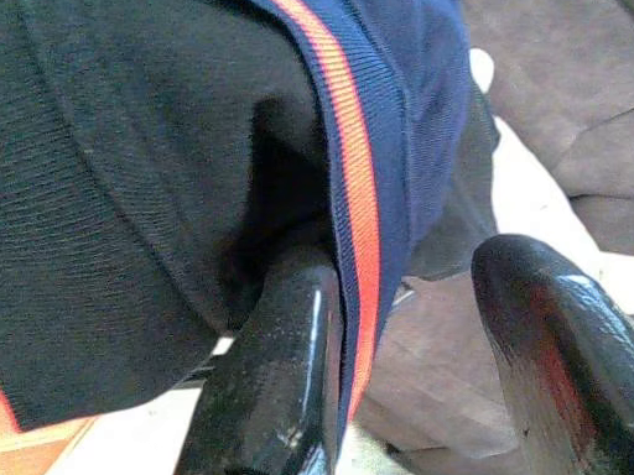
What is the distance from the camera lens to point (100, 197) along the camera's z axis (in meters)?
0.078

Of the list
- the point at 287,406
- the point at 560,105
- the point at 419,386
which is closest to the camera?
the point at 287,406

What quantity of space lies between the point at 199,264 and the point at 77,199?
24 mm

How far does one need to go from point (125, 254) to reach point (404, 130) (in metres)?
0.062

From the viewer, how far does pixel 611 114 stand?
84.9 centimetres

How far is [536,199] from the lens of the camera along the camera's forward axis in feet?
2.111

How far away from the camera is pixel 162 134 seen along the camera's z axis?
80 millimetres

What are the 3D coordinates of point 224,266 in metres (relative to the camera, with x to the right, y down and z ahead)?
(-0.018, 0.006, 0.097)

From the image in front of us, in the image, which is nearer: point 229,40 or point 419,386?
point 229,40

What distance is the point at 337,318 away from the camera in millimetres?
80

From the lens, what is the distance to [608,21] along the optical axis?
2.625ft

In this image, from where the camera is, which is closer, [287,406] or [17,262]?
[287,406]

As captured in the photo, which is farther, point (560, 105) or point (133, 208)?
point (560, 105)

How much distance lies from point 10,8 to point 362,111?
0.058 meters

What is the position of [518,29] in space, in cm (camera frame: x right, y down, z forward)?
(32.5, -33.7, 80.3)

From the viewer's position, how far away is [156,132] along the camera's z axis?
0.079 m

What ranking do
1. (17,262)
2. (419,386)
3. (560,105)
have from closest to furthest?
(17,262) < (419,386) < (560,105)

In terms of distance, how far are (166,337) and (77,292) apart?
2.1 centimetres

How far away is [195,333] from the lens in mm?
103

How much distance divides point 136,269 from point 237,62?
0.038 meters

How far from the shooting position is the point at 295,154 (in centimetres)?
9.0

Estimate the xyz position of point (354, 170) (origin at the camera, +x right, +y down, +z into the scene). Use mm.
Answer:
(7, -13, 94)

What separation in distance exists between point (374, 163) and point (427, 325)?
586mm
